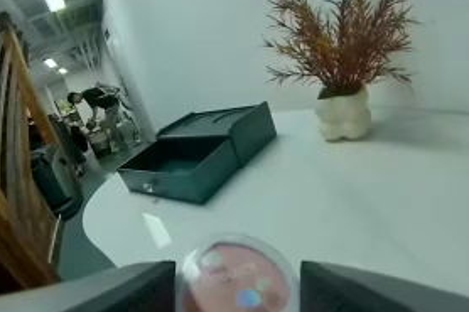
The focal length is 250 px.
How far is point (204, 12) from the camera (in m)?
0.958
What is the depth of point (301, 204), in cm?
31.1
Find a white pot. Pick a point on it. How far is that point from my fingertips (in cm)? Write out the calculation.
Where the fingertips would meet: pixel (218, 257), depth ~ 10.7 cm
White pot: pixel (343, 115), depth ~ 40.6 cm
Ahead = object depth - fingertip depth = 40.6 - 10.7 = 29.9 cm
Right of the fingertips ~ 19.0 cm
Down from the fingertips ~ -9.0 cm
Total distance = sqrt(ahead**2 + right**2 + down**2) = sqrt(29.9**2 + 19.0**2 + (-9.0)**2) = 36.6 cm
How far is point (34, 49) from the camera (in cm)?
364.4
